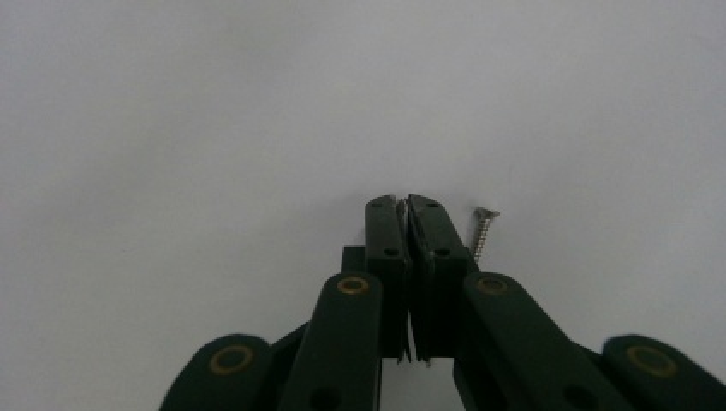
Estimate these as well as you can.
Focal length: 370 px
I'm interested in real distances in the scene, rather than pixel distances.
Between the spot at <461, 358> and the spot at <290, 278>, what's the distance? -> ~5.4 cm
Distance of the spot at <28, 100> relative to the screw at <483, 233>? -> ~14.2 cm
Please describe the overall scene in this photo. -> A dark gripper extends from the bottom edge of the photo over a plain, pale surface. A small screw lies just to the right of its fingertips, partly hidden behind the gripper. The rest of the surface appears largely empty.
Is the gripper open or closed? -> Closed, or very nearly so.
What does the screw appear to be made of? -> Metal.
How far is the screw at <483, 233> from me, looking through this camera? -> ~11.1 cm
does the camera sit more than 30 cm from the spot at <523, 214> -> No
